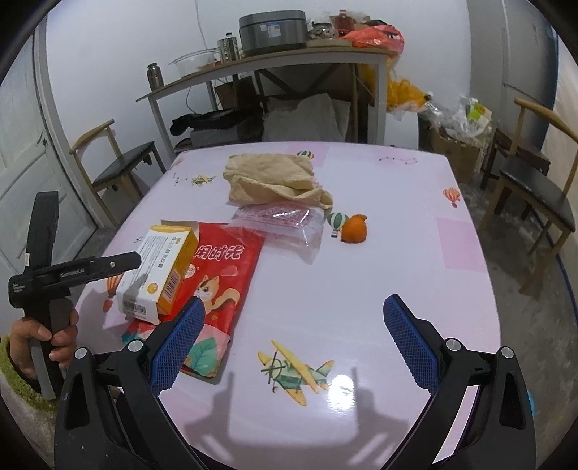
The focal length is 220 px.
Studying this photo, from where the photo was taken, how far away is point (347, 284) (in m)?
0.23

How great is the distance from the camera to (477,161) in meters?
1.11

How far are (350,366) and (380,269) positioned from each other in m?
0.11

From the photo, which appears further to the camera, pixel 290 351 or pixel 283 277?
pixel 283 277

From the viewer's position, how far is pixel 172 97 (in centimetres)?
111.9

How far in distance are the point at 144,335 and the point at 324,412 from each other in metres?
0.20

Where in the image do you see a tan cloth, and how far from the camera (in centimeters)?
[271,177], 28.8 centimeters

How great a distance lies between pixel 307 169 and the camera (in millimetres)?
267

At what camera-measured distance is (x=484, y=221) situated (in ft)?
2.17

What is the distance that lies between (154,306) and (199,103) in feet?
5.31

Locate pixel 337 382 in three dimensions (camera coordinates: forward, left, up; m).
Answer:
(0.158, -0.036, -0.123)

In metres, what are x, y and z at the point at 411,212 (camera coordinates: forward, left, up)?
(0.292, -0.170, 0.037)

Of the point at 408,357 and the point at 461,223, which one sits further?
the point at 461,223

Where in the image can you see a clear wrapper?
(285, 226)

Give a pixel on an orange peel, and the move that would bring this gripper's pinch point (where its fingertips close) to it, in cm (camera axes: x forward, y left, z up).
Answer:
(354, 229), offset (13.3, -7.1, 4.7)

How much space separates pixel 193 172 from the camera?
19.02 inches

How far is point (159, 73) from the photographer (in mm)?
733

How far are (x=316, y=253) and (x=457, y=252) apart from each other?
0.19m

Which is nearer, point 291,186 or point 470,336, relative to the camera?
point 470,336

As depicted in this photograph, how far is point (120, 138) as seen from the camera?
1.07 metres
